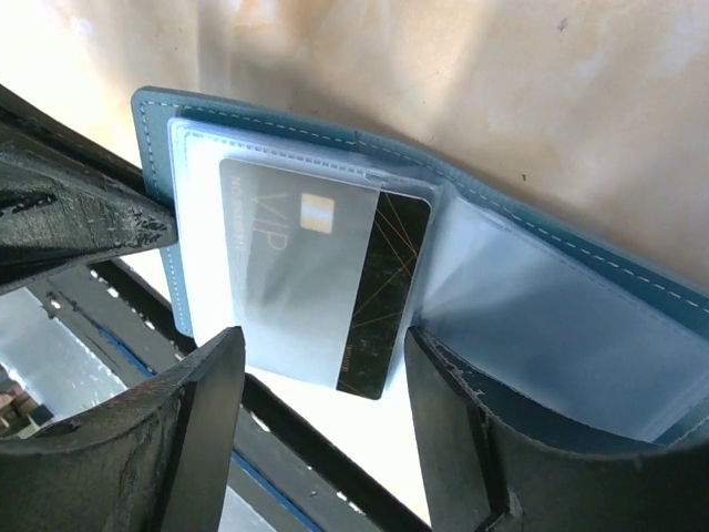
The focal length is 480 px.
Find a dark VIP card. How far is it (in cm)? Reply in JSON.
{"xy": [326, 235], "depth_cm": 12.7}
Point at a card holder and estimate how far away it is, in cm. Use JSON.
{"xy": [619, 346], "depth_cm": 10.5}
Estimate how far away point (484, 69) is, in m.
0.10
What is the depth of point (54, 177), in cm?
12.0
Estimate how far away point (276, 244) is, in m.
0.13
